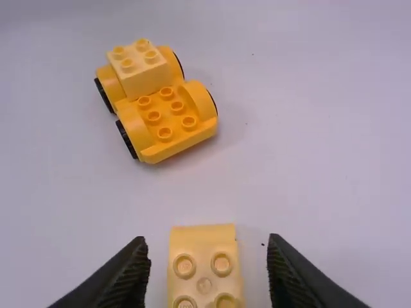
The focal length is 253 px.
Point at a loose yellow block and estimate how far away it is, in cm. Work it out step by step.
Pixel: (204, 247)
Endpoints: (168, 266), (240, 266)
Span in the image = 240 - 168 = 72 px
Real span ~ 3.0 cm
Depth = focal length * real span / span in the image = 253 * 3.0 / 72 = 10.5 cm
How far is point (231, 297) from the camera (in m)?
0.099
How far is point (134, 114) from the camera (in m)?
0.145
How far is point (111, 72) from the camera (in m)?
0.166
